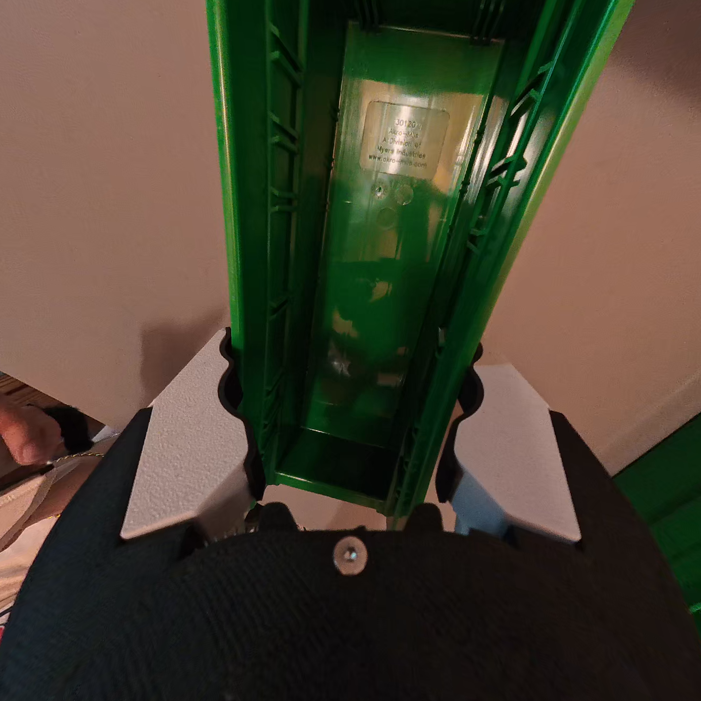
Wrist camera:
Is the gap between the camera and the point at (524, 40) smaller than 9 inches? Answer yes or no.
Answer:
yes
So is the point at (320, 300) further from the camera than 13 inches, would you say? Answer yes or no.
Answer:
no
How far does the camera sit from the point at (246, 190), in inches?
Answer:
4.0
